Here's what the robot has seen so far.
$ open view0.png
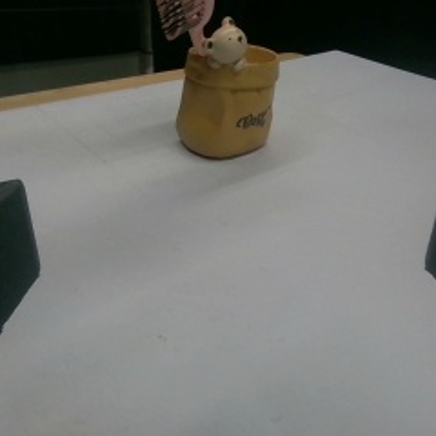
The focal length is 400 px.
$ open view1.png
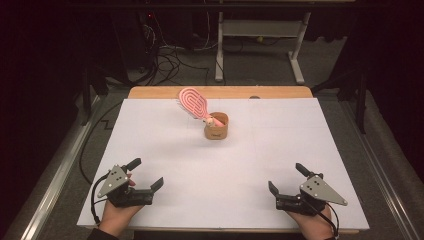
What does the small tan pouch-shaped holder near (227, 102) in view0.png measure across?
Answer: roughly 3.0 in
